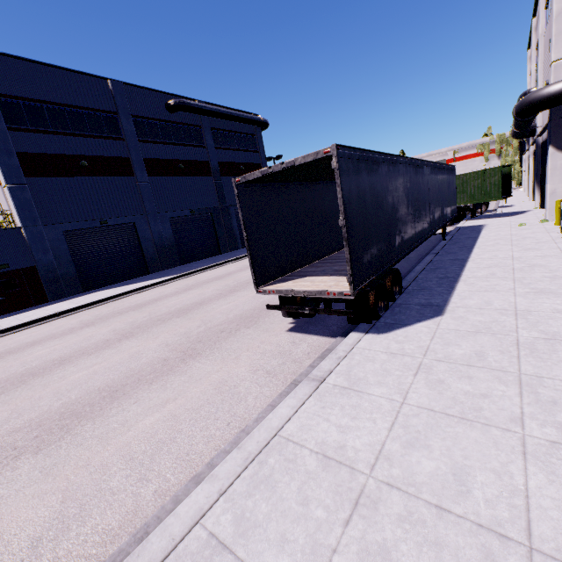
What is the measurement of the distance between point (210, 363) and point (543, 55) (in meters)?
27.4

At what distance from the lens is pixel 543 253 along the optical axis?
9430 mm

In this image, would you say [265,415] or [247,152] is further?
[247,152]

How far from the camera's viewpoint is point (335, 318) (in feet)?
25.8

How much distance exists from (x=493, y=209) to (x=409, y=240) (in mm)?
25899

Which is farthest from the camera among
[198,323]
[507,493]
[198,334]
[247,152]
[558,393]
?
[247,152]

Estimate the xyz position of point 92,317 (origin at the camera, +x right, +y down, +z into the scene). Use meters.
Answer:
(-8.85, 1.71, 13.20)

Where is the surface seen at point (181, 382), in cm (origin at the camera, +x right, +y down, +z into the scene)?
(-211, 215, 596)

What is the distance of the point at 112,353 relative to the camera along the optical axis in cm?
828

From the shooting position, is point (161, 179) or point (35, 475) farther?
point (161, 179)

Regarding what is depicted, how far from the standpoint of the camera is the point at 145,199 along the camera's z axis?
2323 centimetres

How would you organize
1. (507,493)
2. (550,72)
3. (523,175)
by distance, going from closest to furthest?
(507,493) < (550,72) < (523,175)

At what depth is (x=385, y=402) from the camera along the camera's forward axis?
12.8 feet

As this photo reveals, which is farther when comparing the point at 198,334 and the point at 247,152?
the point at 247,152

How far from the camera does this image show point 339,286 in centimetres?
604

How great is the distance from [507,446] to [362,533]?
5.99ft

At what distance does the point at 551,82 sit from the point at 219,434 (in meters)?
20.3

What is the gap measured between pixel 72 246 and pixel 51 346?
12727 millimetres

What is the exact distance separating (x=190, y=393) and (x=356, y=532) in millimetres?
3879

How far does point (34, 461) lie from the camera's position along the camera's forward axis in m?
4.40

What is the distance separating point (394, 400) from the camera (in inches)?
154

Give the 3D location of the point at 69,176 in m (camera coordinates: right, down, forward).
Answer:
(-14.59, -7.25, 19.41)

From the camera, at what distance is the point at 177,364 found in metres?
6.79
